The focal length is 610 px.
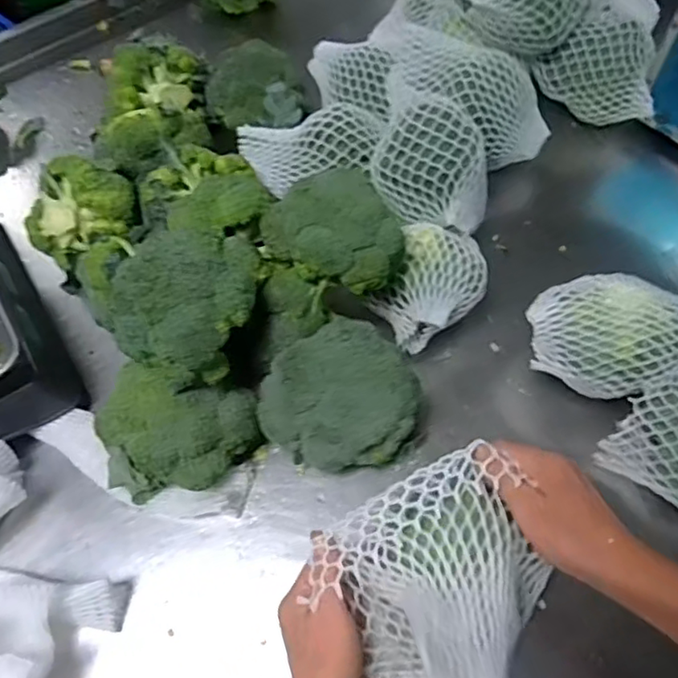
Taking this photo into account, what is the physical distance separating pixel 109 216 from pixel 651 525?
0.603 metres

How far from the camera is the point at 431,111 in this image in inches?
22.95

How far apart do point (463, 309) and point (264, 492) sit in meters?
0.254

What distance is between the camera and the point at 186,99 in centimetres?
72.5

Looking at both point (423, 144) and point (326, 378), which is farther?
point (423, 144)

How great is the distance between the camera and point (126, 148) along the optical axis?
2.134 ft

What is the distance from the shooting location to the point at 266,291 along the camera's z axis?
20.53 inches

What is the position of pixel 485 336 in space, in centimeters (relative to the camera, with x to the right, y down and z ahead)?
(15.2, -0.3, 63.0)

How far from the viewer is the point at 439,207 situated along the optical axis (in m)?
0.591

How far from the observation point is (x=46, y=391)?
566mm

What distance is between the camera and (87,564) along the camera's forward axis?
0.544m

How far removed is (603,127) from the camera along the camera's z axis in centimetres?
74.9

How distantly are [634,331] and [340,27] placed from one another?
853mm

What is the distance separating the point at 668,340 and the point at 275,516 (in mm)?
371

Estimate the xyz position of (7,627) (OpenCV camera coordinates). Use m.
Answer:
(-0.256, 0.223, 0.468)

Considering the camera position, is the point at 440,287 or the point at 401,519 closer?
the point at 401,519

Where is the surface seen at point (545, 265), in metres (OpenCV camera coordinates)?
(0.237, -0.084, 0.696)

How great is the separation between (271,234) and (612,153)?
49.5 centimetres

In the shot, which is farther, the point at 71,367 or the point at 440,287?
the point at 71,367

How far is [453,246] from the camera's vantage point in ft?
1.857

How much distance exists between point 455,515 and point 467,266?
239mm

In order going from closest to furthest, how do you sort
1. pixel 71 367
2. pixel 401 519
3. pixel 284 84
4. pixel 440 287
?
1. pixel 401 519
2. pixel 440 287
3. pixel 71 367
4. pixel 284 84

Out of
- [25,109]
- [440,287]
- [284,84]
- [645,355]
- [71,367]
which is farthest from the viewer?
[25,109]
